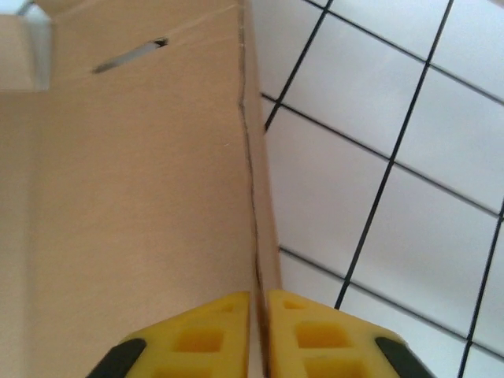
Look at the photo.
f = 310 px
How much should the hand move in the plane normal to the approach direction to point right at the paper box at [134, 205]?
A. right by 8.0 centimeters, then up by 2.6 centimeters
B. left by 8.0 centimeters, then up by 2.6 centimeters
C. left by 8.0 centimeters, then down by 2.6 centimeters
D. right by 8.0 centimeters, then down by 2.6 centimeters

C. left by 8.0 centimeters, then down by 2.6 centimeters

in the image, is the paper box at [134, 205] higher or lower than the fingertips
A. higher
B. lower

A. higher

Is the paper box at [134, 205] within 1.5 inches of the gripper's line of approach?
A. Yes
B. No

B. No

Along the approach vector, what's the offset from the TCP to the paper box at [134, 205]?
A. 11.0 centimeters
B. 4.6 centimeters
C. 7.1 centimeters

A. 11.0 centimeters

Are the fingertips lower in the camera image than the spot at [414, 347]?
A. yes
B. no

B. no

